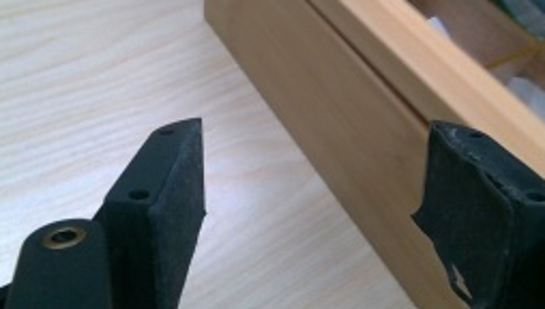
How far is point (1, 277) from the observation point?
0.180m

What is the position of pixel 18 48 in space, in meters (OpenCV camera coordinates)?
(-0.138, -0.058, 0.249)

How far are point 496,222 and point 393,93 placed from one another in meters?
0.091

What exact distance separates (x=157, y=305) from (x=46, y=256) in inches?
0.80

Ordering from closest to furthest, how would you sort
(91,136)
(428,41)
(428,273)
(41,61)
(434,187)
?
(434,187) → (428,41) → (428,273) → (91,136) → (41,61)

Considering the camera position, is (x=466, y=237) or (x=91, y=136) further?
(x=91, y=136)

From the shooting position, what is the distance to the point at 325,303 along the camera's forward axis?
0.628ft

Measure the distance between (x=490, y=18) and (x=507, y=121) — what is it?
3.45 inches

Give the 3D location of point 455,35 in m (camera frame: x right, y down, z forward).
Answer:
(0.089, -0.058, 0.222)

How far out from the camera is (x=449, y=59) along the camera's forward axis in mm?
153

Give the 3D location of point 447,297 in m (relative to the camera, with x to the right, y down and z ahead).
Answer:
(0.065, 0.053, 0.175)

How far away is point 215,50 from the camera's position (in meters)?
0.268

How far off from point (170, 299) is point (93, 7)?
0.244 m

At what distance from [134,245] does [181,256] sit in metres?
0.014

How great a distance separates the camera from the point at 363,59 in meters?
0.171

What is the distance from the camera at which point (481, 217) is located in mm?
81

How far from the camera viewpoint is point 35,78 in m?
0.239

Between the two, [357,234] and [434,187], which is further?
[357,234]

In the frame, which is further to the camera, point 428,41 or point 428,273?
point 428,273

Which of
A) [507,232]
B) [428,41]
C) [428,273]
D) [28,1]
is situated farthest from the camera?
[28,1]

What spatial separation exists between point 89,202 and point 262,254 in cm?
7.8

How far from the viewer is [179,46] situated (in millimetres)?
266

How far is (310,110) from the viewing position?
0.698 feet
